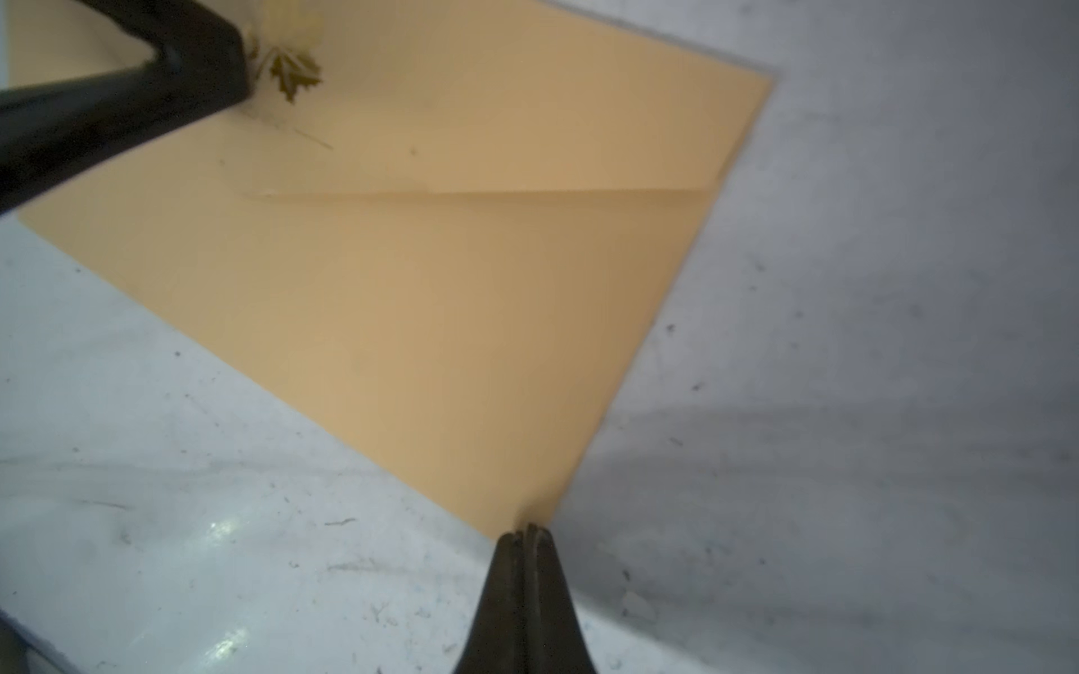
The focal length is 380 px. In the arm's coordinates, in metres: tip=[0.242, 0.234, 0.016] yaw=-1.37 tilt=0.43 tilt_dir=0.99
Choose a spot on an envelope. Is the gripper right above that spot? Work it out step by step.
Envelope: pixel (417, 235)
Spot straight below the gripper: (535, 542)
Offset right in the picture ≈ -0.028 m
Offset up in the picture ≈ 0.073 m
Picture right, in the arm's axes = (cos(yaw), sin(yaw)) = (cos(-1.37), sin(-1.37)) = (0.199, -0.980)
Picture up, in the arm's axes = (-sin(yaw), cos(yaw)) = (0.980, 0.199)
Move = offset right × picture right + offset up × picture up = -0.028 × (0.199, -0.980) + 0.073 × (0.980, 0.199) = (0.066, 0.042) m
Target = tip + move = (0.242, 0.234) + (0.066, 0.042) = (0.308, 0.276) m
Length of the move = √(0.066² + 0.042²) = 0.078 m
Lined up (within 0.02 m)? 0.078 ≥ 0.02, so no
